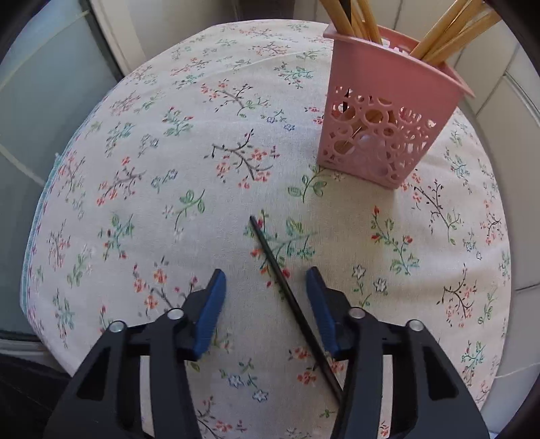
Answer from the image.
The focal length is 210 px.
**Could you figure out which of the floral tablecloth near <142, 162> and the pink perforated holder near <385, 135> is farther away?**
The floral tablecloth

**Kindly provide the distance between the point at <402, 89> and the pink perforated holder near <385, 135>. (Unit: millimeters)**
34 mm

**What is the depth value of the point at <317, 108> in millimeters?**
175 mm

